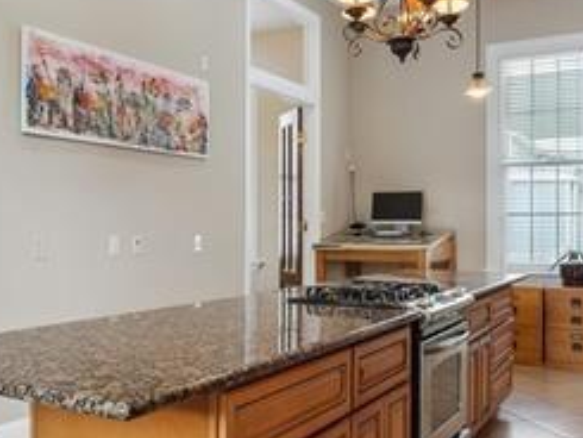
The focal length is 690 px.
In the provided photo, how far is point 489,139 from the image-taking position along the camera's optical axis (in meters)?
6.80

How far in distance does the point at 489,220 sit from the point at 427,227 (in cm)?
58

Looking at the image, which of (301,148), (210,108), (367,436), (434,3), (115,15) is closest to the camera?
(367,436)

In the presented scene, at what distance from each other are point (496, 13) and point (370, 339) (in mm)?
5357

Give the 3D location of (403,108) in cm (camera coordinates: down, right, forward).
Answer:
(-111, 111, 718)

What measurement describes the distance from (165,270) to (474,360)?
214cm

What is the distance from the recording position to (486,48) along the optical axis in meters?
6.82

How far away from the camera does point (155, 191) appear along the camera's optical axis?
15.0 ft

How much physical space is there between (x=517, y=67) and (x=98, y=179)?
438 cm

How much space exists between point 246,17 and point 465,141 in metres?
2.57

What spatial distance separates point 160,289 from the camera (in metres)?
4.61

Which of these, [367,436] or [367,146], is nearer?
[367,436]

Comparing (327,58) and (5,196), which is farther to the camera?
(327,58)

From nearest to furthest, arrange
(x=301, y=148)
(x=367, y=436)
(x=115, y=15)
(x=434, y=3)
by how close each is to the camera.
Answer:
(x=367, y=436) < (x=434, y=3) < (x=115, y=15) < (x=301, y=148)

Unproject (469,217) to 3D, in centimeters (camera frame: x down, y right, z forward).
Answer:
(0, 170, 687)

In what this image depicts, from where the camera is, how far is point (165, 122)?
15.2 ft

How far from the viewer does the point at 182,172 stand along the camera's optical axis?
4.83 m

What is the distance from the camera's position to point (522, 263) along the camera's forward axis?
22.0 feet

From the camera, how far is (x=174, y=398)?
131 cm

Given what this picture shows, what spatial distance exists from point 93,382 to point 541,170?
19.6ft

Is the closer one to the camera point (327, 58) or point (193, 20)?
point (193, 20)

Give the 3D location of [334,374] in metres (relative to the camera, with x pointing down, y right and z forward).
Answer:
(0.46, 0.12, 2.03)

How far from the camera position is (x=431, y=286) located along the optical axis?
130 inches
